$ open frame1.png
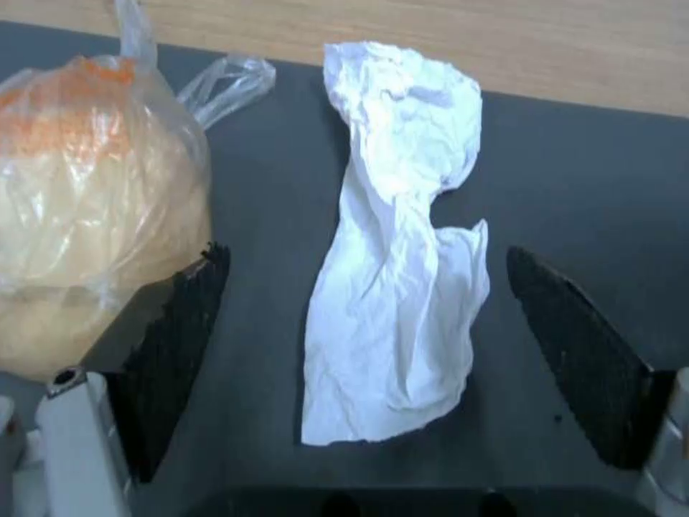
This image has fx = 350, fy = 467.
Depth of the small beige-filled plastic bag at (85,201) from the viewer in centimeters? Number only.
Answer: 9.4
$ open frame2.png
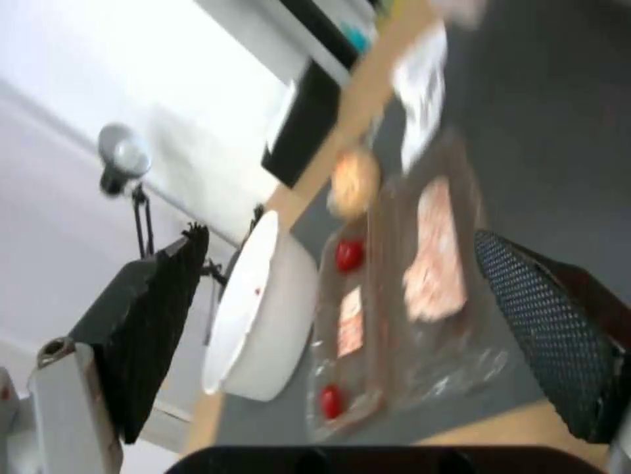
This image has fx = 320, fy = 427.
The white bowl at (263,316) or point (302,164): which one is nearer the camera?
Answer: white bowl at (263,316)
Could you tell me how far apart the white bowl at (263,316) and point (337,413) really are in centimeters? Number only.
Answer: 13.0
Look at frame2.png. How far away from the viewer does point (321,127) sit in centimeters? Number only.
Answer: 75.5
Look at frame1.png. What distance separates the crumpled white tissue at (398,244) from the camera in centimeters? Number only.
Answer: 14.2
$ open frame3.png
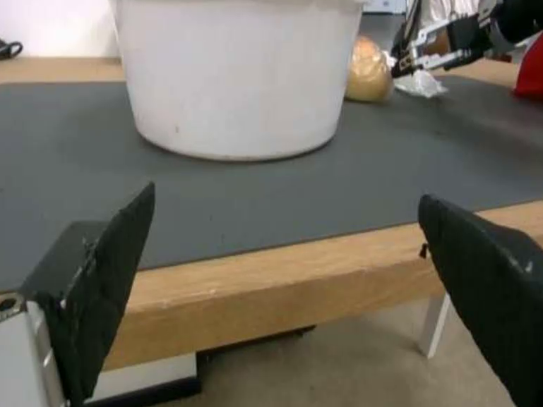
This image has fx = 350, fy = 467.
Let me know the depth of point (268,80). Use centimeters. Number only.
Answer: 24.6
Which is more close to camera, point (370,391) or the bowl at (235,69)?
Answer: bowl at (235,69)
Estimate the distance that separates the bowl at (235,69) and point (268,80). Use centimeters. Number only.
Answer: 2.5
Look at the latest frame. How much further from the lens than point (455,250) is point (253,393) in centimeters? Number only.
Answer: 99.6
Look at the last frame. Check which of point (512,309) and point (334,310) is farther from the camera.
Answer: point (334,310)
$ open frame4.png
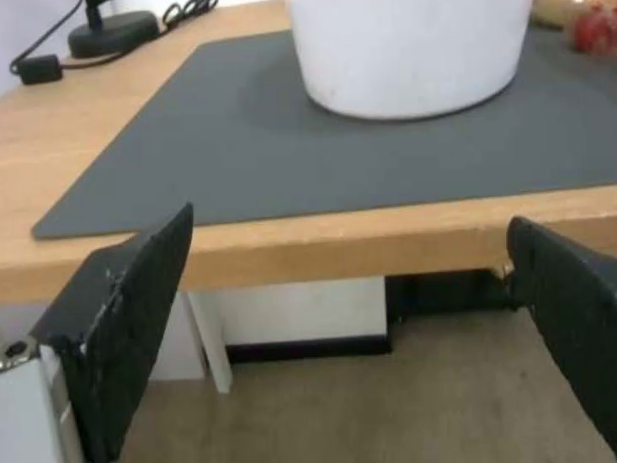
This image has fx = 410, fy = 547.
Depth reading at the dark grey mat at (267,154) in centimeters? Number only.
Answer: 33.2
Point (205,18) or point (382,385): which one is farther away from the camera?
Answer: point (382,385)
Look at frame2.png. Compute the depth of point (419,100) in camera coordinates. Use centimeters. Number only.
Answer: 41.7
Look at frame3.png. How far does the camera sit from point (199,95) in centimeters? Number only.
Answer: 24.3
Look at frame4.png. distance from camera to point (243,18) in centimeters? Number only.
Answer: 72.3
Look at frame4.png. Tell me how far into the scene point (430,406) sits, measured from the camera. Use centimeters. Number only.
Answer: 108.2
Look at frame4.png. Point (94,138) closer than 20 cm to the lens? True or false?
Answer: false
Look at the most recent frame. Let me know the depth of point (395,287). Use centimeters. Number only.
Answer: 122.3
